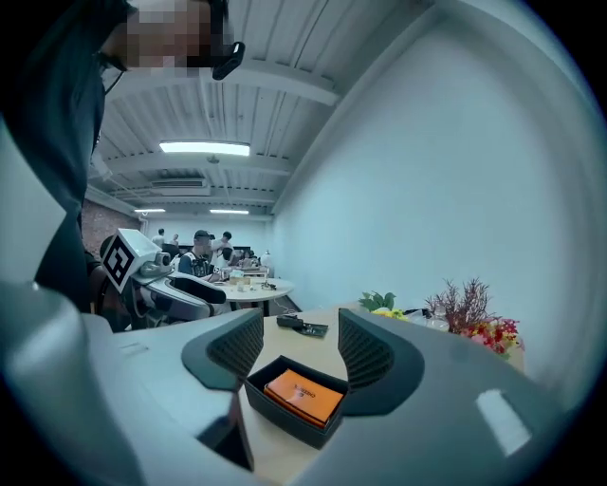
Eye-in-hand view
> I'd like the distance from the camera to the spot at pixel (311, 189). In m, please.
About 2.15 m
> Tell me how far into the scene the spot at pixel (281, 202) sits, measured from the camera. In m, please.
About 3.93 m
> Which object, the spot at pixel (223, 160) or the spot at pixel (178, 191), has more distance to the camera?
The spot at pixel (178, 191)
> I'm trying to tell which is farther from the camera, the spot at pixel (285, 254) or the spot at pixel (313, 264).
The spot at pixel (285, 254)
